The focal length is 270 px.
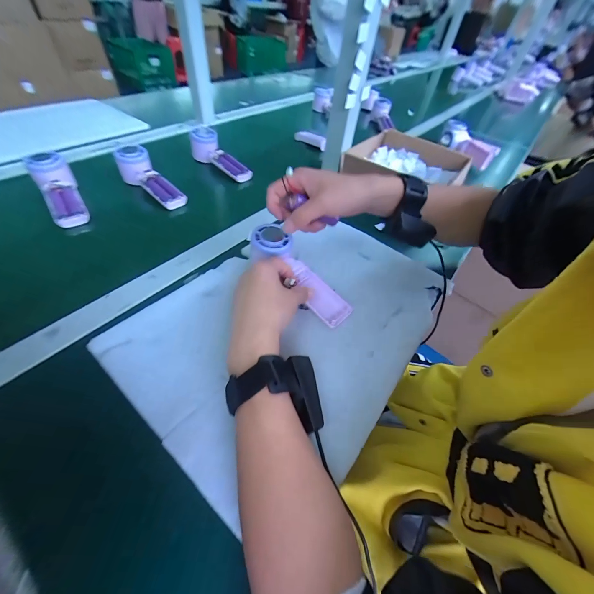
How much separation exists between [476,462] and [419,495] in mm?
130

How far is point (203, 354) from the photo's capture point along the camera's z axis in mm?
293

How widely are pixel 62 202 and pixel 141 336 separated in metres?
0.309

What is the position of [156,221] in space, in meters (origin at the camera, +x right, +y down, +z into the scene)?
(-0.253, -0.136, 0.486)

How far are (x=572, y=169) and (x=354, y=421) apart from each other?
14.05 inches

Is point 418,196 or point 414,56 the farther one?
point 414,56

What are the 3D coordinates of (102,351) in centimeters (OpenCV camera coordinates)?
(-20.6, 5.7, 28.6)

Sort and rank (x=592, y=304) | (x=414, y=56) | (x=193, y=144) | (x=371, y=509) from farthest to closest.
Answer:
(x=414, y=56) > (x=193, y=144) > (x=371, y=509) > (x=592, y=304)

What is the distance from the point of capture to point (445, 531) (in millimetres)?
311

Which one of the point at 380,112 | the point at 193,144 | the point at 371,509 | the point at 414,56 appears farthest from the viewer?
the point at 414,56

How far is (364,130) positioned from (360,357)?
96.7cm

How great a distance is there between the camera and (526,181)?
0.299m

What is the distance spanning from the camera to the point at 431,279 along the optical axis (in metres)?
0.416

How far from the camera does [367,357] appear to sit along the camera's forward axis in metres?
0.313

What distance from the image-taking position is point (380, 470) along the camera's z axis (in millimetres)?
354

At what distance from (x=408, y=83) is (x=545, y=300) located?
79.37 inches

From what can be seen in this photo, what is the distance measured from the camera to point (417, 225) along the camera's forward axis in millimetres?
345

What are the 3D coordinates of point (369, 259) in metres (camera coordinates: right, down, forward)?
(0.116, -0.059, 0.428)

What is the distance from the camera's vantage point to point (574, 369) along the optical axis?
17.7 centimetres

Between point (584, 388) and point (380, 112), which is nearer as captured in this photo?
point (584, 388)

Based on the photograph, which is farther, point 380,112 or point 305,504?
point 380,112

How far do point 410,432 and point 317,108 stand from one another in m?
0.982

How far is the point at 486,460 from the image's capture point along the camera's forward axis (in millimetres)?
228
